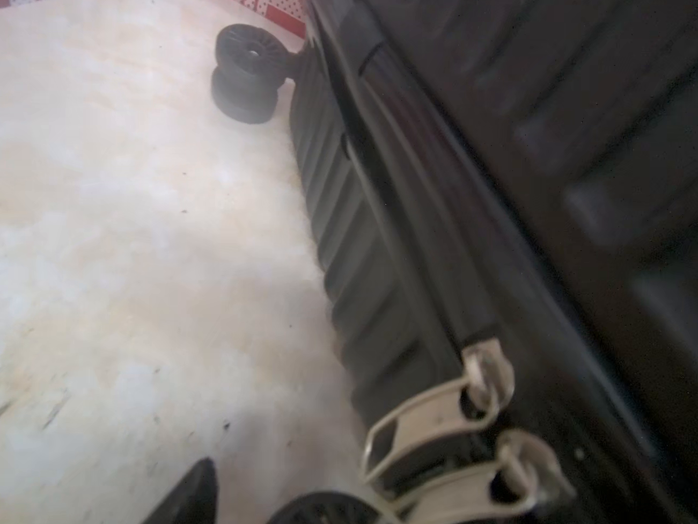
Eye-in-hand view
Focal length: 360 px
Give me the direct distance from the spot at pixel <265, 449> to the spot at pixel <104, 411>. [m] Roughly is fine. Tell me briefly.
0.06 metres
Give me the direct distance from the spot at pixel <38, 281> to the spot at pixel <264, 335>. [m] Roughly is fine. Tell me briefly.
0.10 metres
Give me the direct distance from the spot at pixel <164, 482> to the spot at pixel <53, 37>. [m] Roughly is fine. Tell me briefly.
0.31 metres
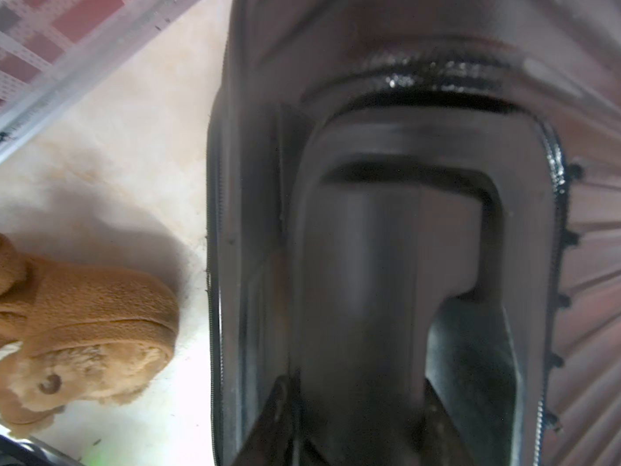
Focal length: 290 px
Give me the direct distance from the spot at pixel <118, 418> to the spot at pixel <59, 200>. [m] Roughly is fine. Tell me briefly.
0.23 metres
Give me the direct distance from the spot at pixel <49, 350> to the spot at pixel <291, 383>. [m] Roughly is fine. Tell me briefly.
0.25 metres
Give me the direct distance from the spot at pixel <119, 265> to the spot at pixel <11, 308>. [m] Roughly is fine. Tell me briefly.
0.10 metres
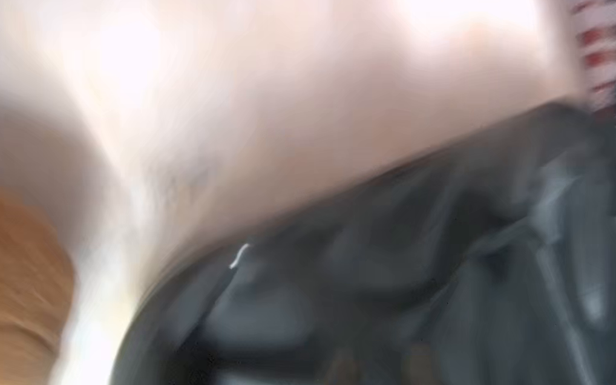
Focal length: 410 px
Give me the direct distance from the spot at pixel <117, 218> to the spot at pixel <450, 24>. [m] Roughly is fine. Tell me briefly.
0.29 metres
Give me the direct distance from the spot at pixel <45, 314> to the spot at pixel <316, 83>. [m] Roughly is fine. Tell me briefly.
0.18 metres
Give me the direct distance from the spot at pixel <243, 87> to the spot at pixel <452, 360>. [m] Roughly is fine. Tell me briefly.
0.22 metres
